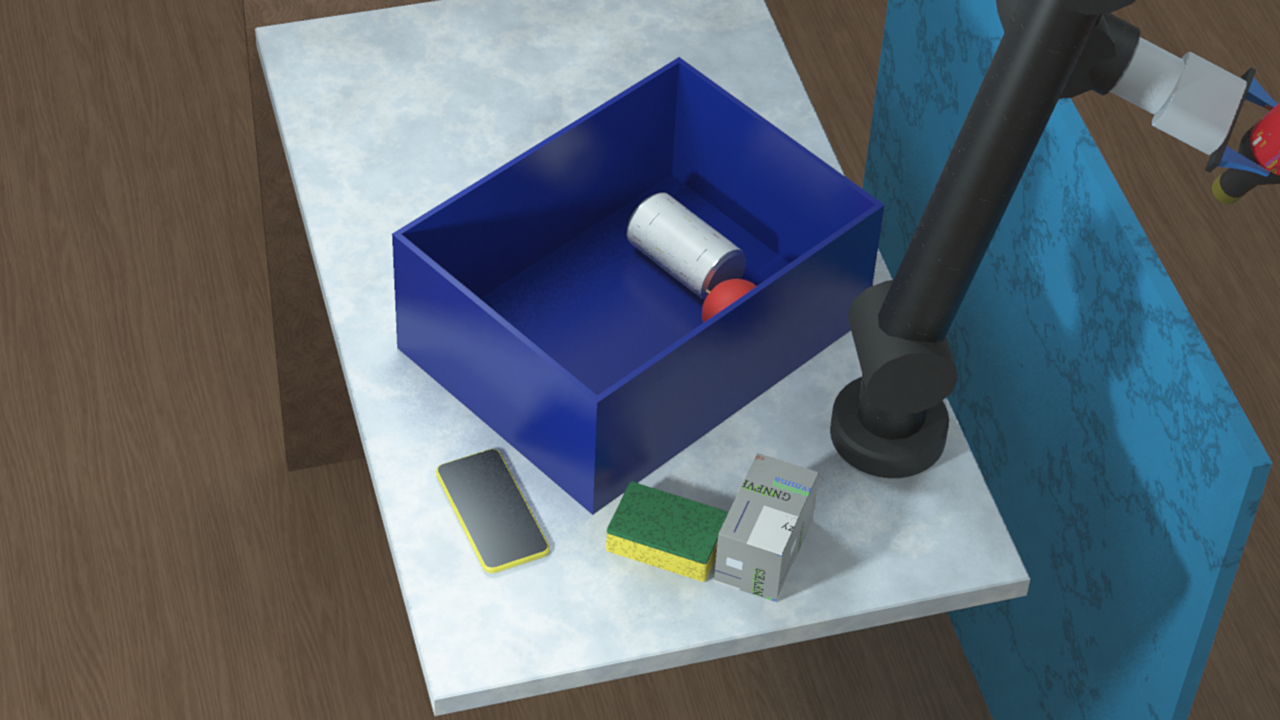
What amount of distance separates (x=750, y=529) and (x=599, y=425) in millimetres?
175

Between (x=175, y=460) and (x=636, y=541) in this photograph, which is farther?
(x=175, y=460)

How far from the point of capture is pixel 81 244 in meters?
4.006

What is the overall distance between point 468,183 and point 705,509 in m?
0.545

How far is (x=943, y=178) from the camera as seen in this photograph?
8.127 feet

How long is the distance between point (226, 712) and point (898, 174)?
3.648ft

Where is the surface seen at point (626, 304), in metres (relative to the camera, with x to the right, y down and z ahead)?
(-0.014, -0.059, 2.851)

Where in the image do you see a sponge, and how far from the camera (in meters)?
[665, 531], 2.608 meters

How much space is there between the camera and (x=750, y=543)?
8.364 ft

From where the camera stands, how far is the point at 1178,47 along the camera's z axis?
4395mm

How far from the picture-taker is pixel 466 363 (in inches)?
106.26

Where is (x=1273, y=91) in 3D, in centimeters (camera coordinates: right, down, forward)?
(102.2, -43.3, 433.2)

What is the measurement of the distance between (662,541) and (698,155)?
1.696 feet

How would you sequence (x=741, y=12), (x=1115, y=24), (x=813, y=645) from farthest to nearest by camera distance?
(x=813, y=645)
(x=741, y=12)
(x=1115, y=24)

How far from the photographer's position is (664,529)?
260.9cm

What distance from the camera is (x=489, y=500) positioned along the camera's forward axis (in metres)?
2.659

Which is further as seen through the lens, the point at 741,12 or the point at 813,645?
the point at 813,645

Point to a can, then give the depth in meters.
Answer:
(684,244), 2.829 meters

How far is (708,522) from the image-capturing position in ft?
8.587
